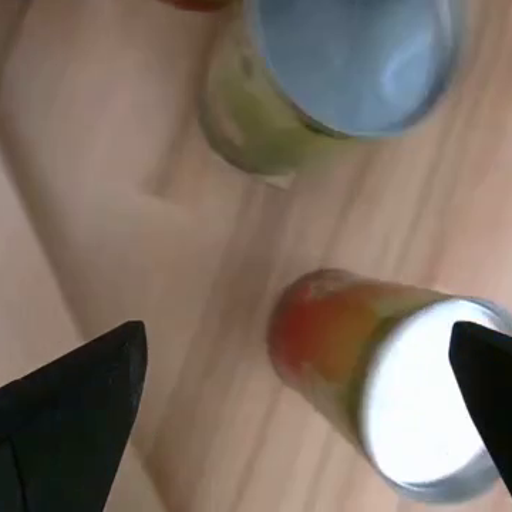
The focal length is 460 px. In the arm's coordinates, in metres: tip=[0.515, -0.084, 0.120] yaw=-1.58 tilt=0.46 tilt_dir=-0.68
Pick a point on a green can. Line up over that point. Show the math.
Green can: pixel (324, 73)
Going straight down, the gripper lands at: (214, 295)
Gap right in the picture ≈ 0.013 m
Gap up in the picture ≈ 0.071 m
Picture right, in the arm's axes = (cos(yaw), sin(yaw)) = (cos(-1.58), sin(-1.58)) = (-0.009, -1.000)
Picture up, in the arm's axes = (-sin(yaw), cos(yaw)) = (1.000, -0.009)
Move = gap right * picture right + gap up * picture up = 0.013 * (-0.009, -1.000) + 0.071 * (1.000, -0.009) = (0.071, -0.014) m
New position = tip + move = (0.515, -0.084) + (0.071, -0.014) = (0.586, -0.098) m
Length of the move = sqrt(0.071^2 + (-0.014)^2) = 0.072 m
Lined up before the move (within 0.02 m)? 0.072 >= 0.02, so no
